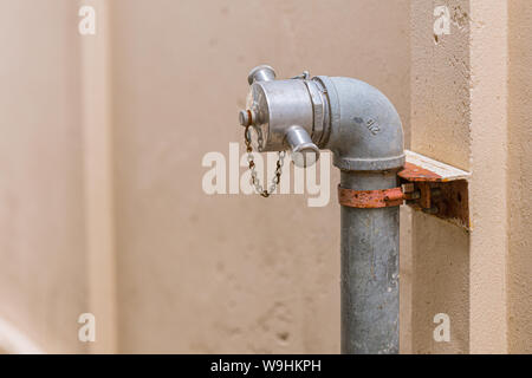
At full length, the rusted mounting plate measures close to 0.12 meters.
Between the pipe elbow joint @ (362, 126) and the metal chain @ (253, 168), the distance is 0.16 meters.
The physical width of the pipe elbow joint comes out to 0.10 meters.
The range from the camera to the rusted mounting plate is 1.29 meters.
